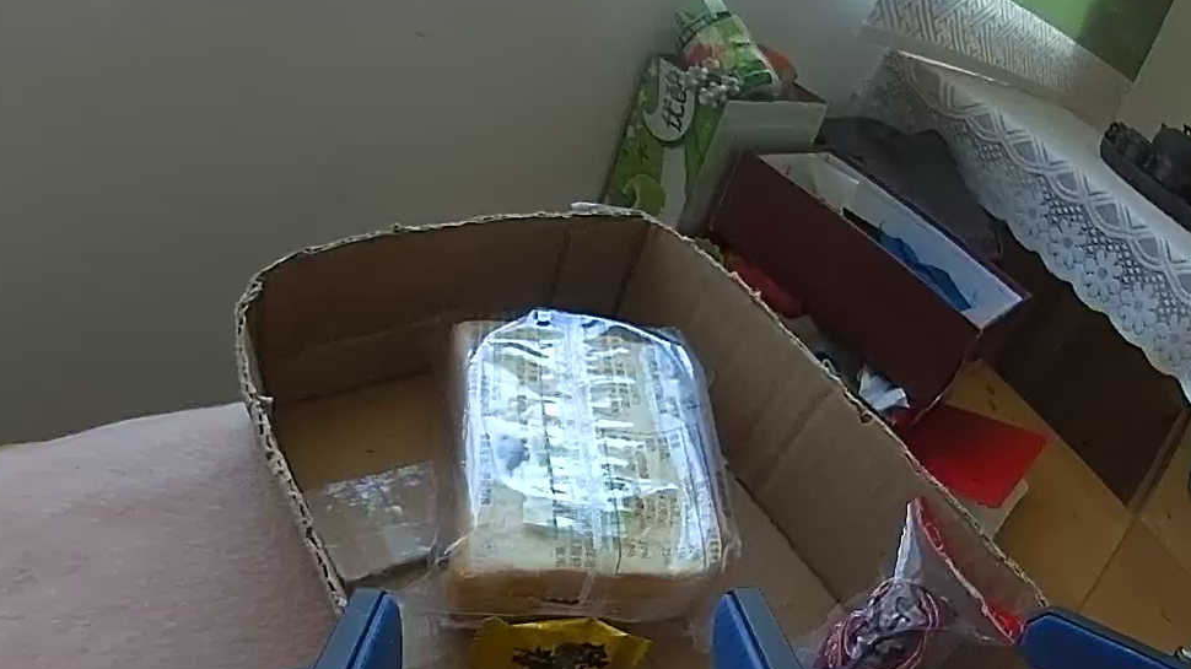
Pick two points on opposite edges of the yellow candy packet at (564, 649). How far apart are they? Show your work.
Physical span: about 4.9 cm
Opposite edges: (469, 649), (648, 649)
Span in the image = 648 - 469 = 179 px
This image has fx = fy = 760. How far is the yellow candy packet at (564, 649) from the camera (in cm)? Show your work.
Distance from the camera = focal length * physical span / span in the image = 760 * 4.9 / 179 = 20.8 cm
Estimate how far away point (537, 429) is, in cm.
22.3
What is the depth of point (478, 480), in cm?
20.4
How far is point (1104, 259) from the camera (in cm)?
77.0
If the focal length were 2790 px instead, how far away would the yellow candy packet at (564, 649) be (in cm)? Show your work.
Distance from the camera = focal length * physical span / span in the image = 2790 * 4.9 / 179 = 76.4 cm
